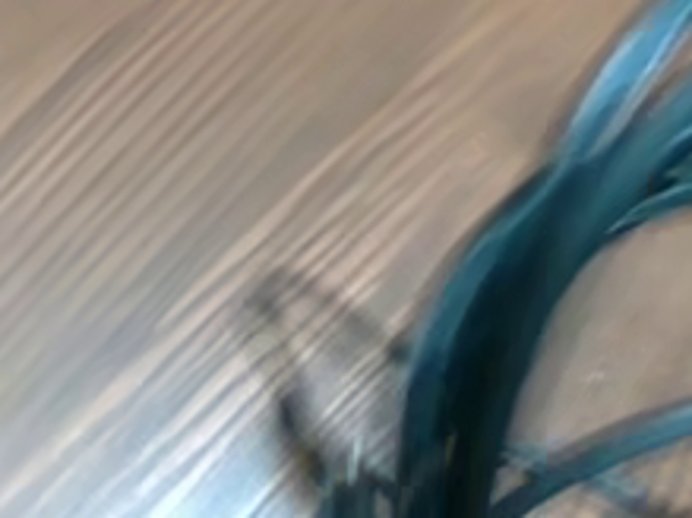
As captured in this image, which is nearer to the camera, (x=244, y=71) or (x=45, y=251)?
(x=45, y=251)

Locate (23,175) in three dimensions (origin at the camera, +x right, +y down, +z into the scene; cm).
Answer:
(-12.6, -3.4, 42.0)

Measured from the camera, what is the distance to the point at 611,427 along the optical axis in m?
0.369

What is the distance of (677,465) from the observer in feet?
1.185

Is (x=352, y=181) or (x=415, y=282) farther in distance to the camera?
(x=352, y=181)

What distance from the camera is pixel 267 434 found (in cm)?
36.5

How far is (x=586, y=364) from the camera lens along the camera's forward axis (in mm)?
382

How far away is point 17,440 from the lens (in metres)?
0.362

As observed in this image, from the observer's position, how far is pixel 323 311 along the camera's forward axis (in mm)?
391

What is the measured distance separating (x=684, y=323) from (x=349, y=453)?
140 millimetres

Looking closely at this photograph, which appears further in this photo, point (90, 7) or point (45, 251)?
point (90, 7)

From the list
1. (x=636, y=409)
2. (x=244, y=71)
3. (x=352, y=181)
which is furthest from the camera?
(x=244, y=71)

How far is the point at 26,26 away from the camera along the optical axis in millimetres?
463

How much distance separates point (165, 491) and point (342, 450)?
60 millimetres

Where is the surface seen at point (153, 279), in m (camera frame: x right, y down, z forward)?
(-0.071, 0.007, 0.397)

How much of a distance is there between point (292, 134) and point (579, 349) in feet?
0.491

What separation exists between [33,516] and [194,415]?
0.060 meters

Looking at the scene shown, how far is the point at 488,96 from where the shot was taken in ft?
1.479

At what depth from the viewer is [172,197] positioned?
417 millimetres

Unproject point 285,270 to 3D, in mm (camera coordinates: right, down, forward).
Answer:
(-22, 4, 401)

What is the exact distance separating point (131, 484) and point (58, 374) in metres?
0.050

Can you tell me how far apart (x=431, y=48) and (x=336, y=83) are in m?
0.049

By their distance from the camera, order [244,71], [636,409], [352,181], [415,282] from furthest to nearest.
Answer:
1. [244,71]
2. [352,181]
3. [415,282]
4. [636,409]
